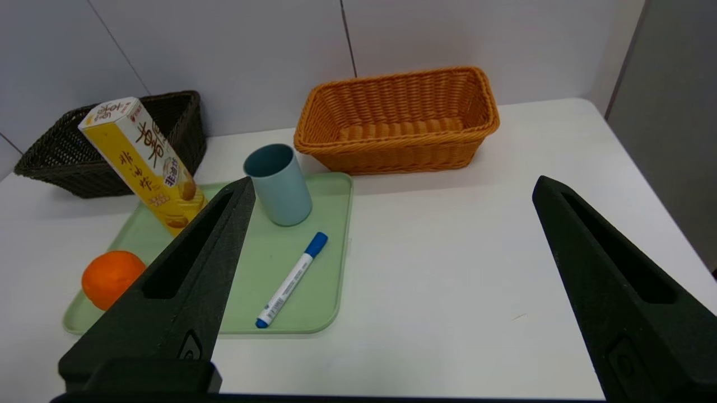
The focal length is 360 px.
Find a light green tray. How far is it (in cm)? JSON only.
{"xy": [275, 244], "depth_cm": 50.9}
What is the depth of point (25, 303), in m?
0.519
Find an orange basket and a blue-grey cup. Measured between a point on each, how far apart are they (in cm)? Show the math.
Orange basket: pixel (406, 122), depth ≈ 65.4 cm
Blue-grey cup: pixel (262, 161), depth ≈ 50.1 cm
Difference in the image plane ≈ 23.5 cm
Depth difference = 65.4 − 50.1 = 15.3 cm
Total distance = √(difference in the image plane² + depth difference²) = √(23.5² + 15.3²) = 28.0 cm
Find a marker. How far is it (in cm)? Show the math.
Position in the image: (272, 308)
Opposite edges: (258, 327), (324, 234)
Apparent size = √((324 − 258)² + (327 − 234)²) = 114 px
Actual size ≈ 14.1 cm
Distance = focal length × actual size ÷ apparent size = 360 × 14.1 ÷ 114 = 44.5 cm
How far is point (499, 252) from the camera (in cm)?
44.0
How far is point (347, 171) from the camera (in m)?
0.584
